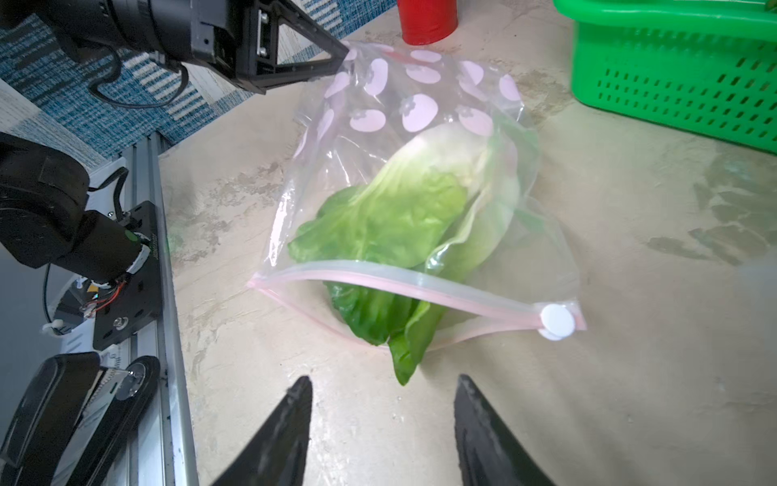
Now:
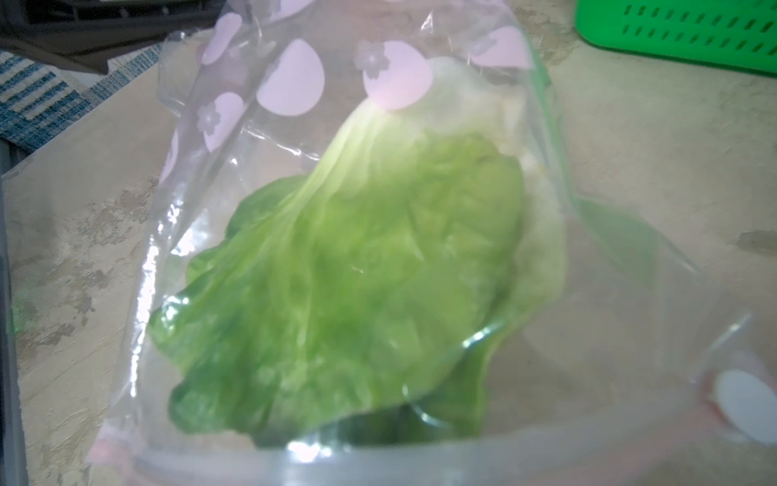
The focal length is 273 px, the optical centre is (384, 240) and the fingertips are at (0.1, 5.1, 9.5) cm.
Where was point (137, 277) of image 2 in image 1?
[248, 227]
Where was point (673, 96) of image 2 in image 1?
[631, 144]
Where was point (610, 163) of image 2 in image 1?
[576, 185]
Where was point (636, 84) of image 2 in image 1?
[607, 134]
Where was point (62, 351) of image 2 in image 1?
[199, 265]
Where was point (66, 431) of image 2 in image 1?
[202, 309]
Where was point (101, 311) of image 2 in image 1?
[224, 245]
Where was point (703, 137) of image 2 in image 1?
[644, 174]
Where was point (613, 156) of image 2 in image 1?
[578, 181]
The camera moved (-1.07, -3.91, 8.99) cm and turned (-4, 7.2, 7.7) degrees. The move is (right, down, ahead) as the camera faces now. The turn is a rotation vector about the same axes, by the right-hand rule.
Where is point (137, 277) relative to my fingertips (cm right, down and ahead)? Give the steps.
In image 1: (248, 227)
Lens distortion: small
With the camera's turn undone = (248, 227) rotated by (4, -7.2, -7.7) degrees = (200, 228)
Disparity in x = 200 − 137 = 63 px
Pixels from centre = 200 − 384 = -184 px
Depth = (focal length × move right − pixels from centre × move ahead) ÷ disparity = (273 × (-1.07) − (-184) × 8.99) ÷ 63 = (-292.11 − (-1654.16)) ÷ 63 = 1362.05 ÷ 63 = 21.6 cm
Right of the camera = (x − centre x) × depth ÷ focal length = (137 − 384) × 21.6 ÷ 273 = -19.5 cm
Down from the camera = (y − centre y) × depth ÷ focal length = (277 − 240) × 21.6 ÷ 273 = 2.9 cm
Offset = (right, down, depth) − fingertips = (-19.5, 2.9, 21.6) − (0.1, 5.1, 9.5) = (-19.6, -2.2, 12.1) cm
Between the fingers? no
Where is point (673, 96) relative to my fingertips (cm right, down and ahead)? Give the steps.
In image 1: (631, 144)
Lens distortion: small
With the camera's turn undone = (631, 144) rotated by (4, -7.2, -7.7) degrees = (566, 104)
Disparity in x = 566 − 673 = -107 px
Pixels from centre = 566 − 384 = 182 px
Depth = (focal length × move right − pixels from centre × move ahead) ÷ disparity = (273 × (-1.07) − 182 × 8.99) ÷ (-107) = (-292.11 − 1636.18) ÷ (-107) = -1928.29 ÷ (-107) = 18.0 cm
Right of the camera ≈ 19.1 cm
Down from the camera ≈ -8.9 cm
Offset = (right, down, depth) − fingertips = (19.1, -8.9, 18.0) − (0.1, 5.1, 9.5) = (19.0, -14.0, 8.5) cm
Between the fingers? no
